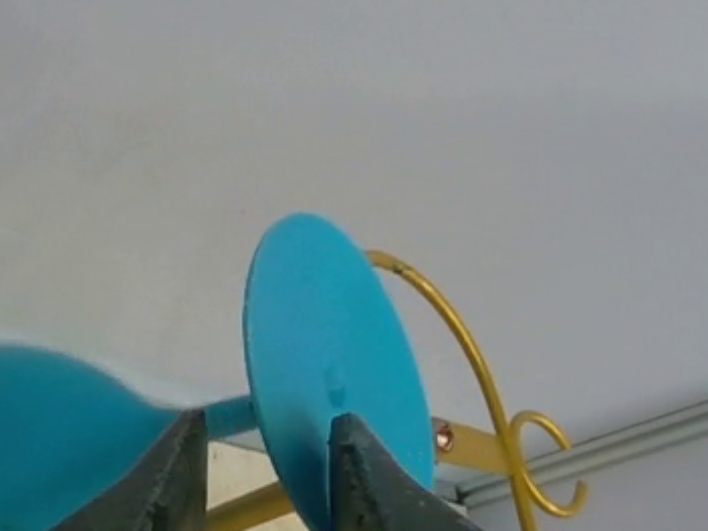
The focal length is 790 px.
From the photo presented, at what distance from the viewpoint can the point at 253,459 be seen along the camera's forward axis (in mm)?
670

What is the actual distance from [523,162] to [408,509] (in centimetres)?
39.6

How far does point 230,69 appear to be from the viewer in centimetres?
36.6

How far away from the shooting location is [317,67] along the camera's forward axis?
14.83 inches

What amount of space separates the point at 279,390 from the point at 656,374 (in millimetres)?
744

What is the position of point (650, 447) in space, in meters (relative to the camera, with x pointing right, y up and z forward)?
(0.336, -0.208, 0.922)

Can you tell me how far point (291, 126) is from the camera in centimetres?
40.6

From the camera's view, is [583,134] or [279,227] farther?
[583,134]

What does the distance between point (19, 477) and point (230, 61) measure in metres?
0.24

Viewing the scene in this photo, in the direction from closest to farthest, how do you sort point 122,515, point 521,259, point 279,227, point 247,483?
point 122,515
point 279,227
point 521,259
point 247,483

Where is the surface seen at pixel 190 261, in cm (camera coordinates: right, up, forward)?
(-10.2, 0.2, 48.5)

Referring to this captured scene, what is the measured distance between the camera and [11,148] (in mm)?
376

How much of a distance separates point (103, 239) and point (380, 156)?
0.543 feet

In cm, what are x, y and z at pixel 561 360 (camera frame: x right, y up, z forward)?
(18.6, -8.7, 73.1)

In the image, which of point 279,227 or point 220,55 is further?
point 220,55

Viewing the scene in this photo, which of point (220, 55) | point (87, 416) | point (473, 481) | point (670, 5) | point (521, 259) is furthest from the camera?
point (473, 481)

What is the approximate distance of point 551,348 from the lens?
2.310 ft

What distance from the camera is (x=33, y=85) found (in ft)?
1.14

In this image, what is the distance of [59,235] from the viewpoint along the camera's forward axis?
43.8 centimetres

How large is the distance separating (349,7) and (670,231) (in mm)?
324

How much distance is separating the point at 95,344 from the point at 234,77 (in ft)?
0.84

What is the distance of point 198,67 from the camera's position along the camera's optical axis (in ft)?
1.18

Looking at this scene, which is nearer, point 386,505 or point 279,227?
point 386,505
